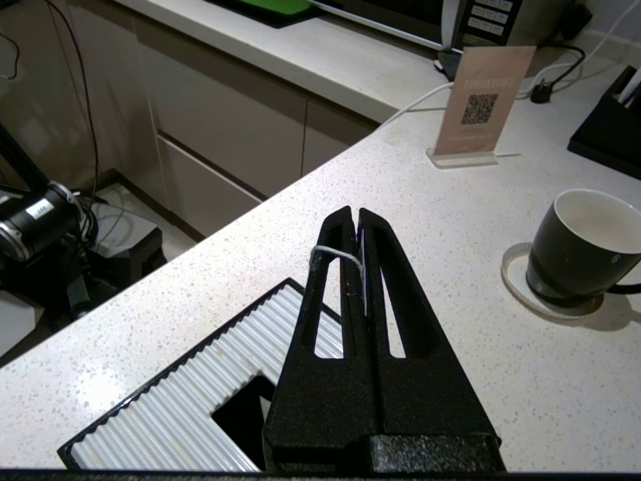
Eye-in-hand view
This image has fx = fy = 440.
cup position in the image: column 587, row 247
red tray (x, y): can't see any red tray
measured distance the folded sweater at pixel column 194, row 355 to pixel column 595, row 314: not visible
